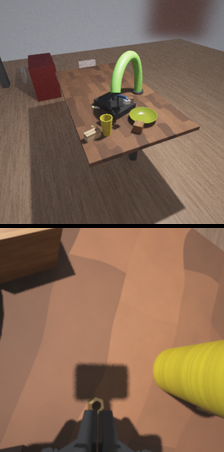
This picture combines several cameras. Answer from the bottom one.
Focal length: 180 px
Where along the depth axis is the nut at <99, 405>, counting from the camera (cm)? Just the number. 15.1
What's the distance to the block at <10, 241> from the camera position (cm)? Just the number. 9.4
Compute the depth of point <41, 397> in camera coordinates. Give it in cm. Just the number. 13.6
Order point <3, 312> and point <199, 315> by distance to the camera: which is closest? point <3, 312>
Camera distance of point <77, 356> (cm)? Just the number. 15.0
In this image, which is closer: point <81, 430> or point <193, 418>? point <81, 430>
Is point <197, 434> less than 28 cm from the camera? yes
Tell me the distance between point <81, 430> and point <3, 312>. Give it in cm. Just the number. 10.4
